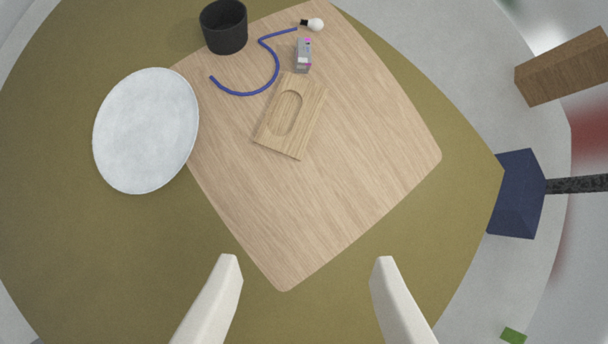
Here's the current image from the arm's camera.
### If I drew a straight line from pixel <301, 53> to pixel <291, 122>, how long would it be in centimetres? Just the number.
11.3

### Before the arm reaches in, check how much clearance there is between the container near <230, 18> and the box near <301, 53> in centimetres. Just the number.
8.5

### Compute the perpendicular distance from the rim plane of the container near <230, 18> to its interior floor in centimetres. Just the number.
6.4

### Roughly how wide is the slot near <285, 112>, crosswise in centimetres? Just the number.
3.9

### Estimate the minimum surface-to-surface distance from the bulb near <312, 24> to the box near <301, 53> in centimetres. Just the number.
4.4

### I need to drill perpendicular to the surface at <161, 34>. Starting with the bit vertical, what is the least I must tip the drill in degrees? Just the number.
0

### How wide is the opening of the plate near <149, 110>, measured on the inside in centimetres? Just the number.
20.7

